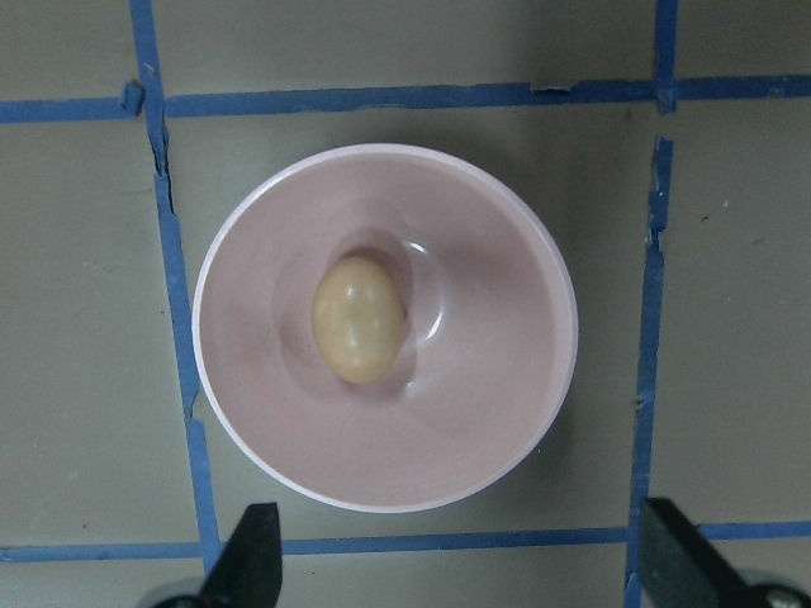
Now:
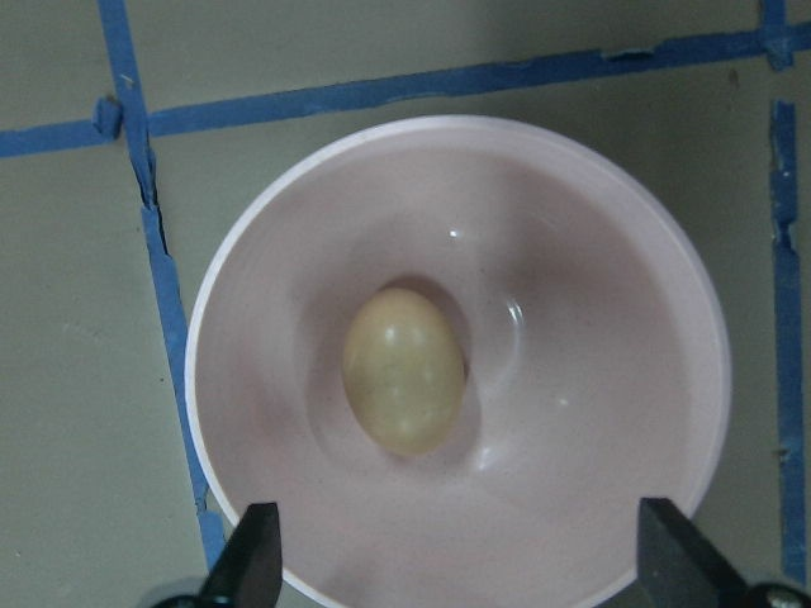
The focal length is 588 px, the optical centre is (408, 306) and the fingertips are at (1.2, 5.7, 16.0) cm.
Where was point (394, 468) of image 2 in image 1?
[345, 392]
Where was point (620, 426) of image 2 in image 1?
[509, 371]
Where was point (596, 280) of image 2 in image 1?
[501, 264]
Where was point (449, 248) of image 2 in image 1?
[399, 230]
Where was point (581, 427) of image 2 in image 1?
[483, 371]
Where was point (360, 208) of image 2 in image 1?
[331, 196]
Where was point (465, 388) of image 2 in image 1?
[404, 336]
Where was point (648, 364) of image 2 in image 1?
[532, 328]
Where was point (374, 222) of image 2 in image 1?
[342, 206]
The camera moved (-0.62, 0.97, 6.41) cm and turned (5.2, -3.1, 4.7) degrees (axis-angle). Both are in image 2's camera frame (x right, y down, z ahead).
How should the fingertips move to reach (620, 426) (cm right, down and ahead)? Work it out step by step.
In image 1: (509, 371)
Lens distortion: small
Corrected for the turn = (509, 371) rotated by (-5.2, 3.1, -4.7) degrees = (551, 417)
Disparity in x = 551 - 620 = -69 px
Pixels from centre = 551 - 408 = 143 px
Depth = (focal length * move right - pixels from centre * move ahead) / disparity = (588 * (-0.62) - 143 * 6.41) / (-69) = (-364.56 - 916.63) / (-69) = -1281.19 / (-69) = 18.6 cm
Right of the camera = (x - centre x) * depth / focal length = (620 - 408) * 18.6 / 588 = 6.7 cm
Down from the camera = (y - centre y) * depth / focal length = (426 - 306) * 18.6 / 588 = 3.8 cm
Offset = (right, down, depth) - fingertips = (6.7, 3.8, 18.6) - (1.2, 5.7, 16.0) = (5.5, -1.9, 2.6) cm
If I closed now, would that point be between the fingertips? no
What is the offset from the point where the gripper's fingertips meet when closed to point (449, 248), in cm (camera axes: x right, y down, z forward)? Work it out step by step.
In image 1: (399, 230)
Lens distortion: small
Corrected for the turn = (399, 230) rotated by (-5.2, 3.1, -4.7) degrees = (427, 283)
Disparity in y = 283 - 248 = 35 px
Pixels from centre = 283 - 306 = -23 px
Depth = (focal length * move down - pixels from centre * move ahead) / disparity = (588 * 0.97 - (-23) * 6.41) / 35 = (570.36 - (-147.43)) / 35 = 717.79 / 35 = 20.5 cm
Right of the camera = (x - centre x) * depth / focal length = (449 - 408) * 20.5 / 588 = 1.4 cm
Down from the camera = (y - centre y) * depth / focal length = (248 - 306) * 20.5 / 588 = -2.0 cm
Offset = (right, down, depth) - fingertips = (1.4, -2.0, 20.5) - (1.2, 5.7, 16.0) = (0.2, -7.7, 4.5) cm
If I closed now, would that point be between the fingertips? no
